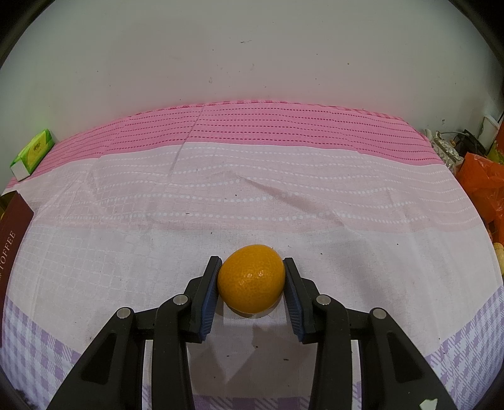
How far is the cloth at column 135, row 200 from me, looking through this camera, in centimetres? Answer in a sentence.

Relative to the camera, the cloth at column 135, row 200 sits at a depth of 16 centimetres.

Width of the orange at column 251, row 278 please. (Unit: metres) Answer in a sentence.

The orange at column 251, row 278 has a width of 0.04 metres.

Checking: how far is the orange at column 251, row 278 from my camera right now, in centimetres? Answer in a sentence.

From the viewpoint of this photo, the orange at column 251, row 278 is 10 centimetres away.

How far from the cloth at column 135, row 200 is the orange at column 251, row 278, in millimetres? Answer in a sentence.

The estimated distance from the cloth at column 135, row 200 to the orange at column 251, row 278 is 138 millimetres.

